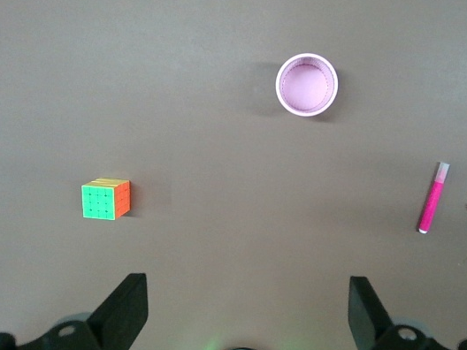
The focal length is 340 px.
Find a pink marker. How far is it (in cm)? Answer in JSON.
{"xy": [427, 218], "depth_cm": 61.2}
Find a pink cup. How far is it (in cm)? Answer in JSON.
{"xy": [307, 79], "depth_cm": 57.7}
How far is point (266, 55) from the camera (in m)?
0.585
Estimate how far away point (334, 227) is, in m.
0.636
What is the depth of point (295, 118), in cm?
60.3
